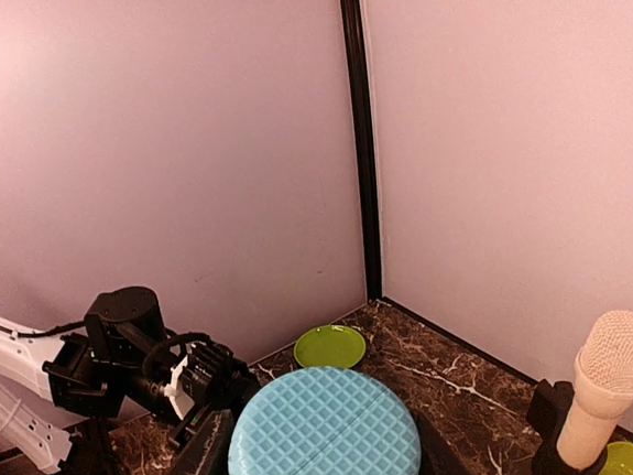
Prompt: What is the direct line distance between the spot at column 216, row 220 and the waffle-patterned cap at pixel column 326, row 436?
Response: 0.654 m

Prompt: camera to the waffle-patterned cap at pixel column 326, row 436 distance pls
Response: 0.066 m

Prompt: In this picture, how far from the camera is the spot at column 569, row 468?
Response: 0.176 m

Prompt: How far is the spot at column 473, row 269 from where the picture was taken?
Response: 0.699 m

Prompt: What's the camera depth reading for the spot at column 345, row 465?
Response: 0.066 m

Prompt: Where along the depth axis is the spot at column 290, row 341, counting from the camera?
Response: 0.874 m

